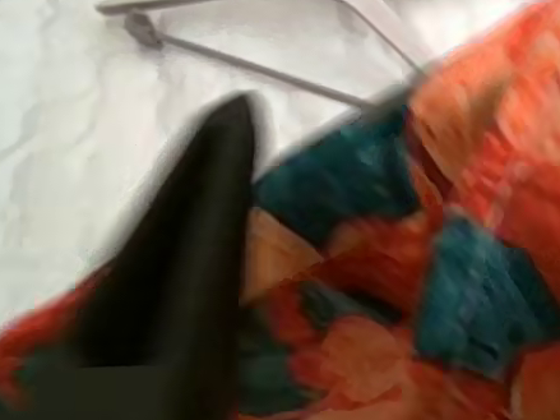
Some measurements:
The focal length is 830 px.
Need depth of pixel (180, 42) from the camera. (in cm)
89.9 cm
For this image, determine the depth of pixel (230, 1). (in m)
0.914 m
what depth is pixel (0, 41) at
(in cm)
93.8 cm
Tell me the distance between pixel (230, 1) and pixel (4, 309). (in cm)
39.7 cm
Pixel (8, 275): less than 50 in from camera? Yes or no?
yes
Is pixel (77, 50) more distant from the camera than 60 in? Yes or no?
no
